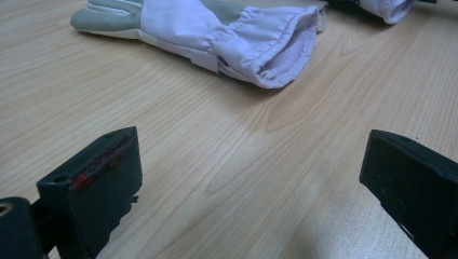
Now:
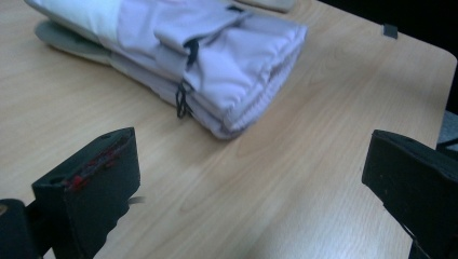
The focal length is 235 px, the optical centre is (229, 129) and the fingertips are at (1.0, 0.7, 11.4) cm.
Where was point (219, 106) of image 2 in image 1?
[241, 67]
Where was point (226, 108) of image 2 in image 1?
[245, 67]
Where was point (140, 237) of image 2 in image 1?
[163, 223]
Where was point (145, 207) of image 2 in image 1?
[167, 190]
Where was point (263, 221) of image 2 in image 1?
[305, 201]
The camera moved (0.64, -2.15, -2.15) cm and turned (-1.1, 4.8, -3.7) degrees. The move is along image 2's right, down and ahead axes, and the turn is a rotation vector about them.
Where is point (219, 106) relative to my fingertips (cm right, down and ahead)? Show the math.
Same point in image 1: (241, 67)
Lens distortion: small
Without the rotation = (241, 67) rotated by (1.1, -4.8, 3.7) degrees = (225, 63)
Parallax in y = 63 − 106 = -43 px
Pixels from centre = 63 − 129 = -66 px
Depth = (focal length × move down − pixels from centre × move ahead) ÷ parallax = (235 × (-2.15) − (-66) × (-2.15)) ÷ (-43) = (-505.25 − 141.9) ÷ (-43) = -647.15 ÷ (-43) = 15.0 cm
Right of the camera = (x − centre x) × depth ÷ focal length = (219 − 229) × 15.0 ÷ 235 = -0.6 cm
Down from the camera = (y − centre y) × depth ÷ focal length = (106 − 129) × 15.0 ÷ 235 = -1.5 cm
Offset = (right, down, depth) − fingertips = (-0.6, -1.5, 15.0) − (1.0, 0.7, 11.4) = (-1.6, -2.2, 3.6) cm
Between the fingers? no
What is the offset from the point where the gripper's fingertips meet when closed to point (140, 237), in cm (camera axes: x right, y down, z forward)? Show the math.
Same point in image 1: (163, 223)
Lens distortion: small
Without the rotation = (163, 223) rotated by (1.1, -4.8, 3.7) degrees = (136, 215)
Parallax in y = 215 − 237 = -22 px
Pixels from centre = 215 − 129 = 86 px
Depth = (focal length × move down − pixels from centre × move ahead) ÷ parallax = (235 × (-2.15) − 86 × (-2.15)) ÷ (-22) = (-505.25 − (-184.9)) ÷ (-22) = -320.35 ÷ (-22) = 14.6 cm
Right of the camera = (x − centre x) × depth ÷ focal length = (140 − 229) × 14.6 ÷ 235 = -5.5 cm
Down from the camera = (y − centre y) × depth ÷ focal length = (237 − 129) × 14.6 ÷ 235 = 6.7 cm
Offset = (right, down, depth) − fingertips = (-5.5, 6.7, 14.6) − (1.0, 0.7, 11.4) = (-6.5, 6.0, 3.2) cm
Between the fingers? no
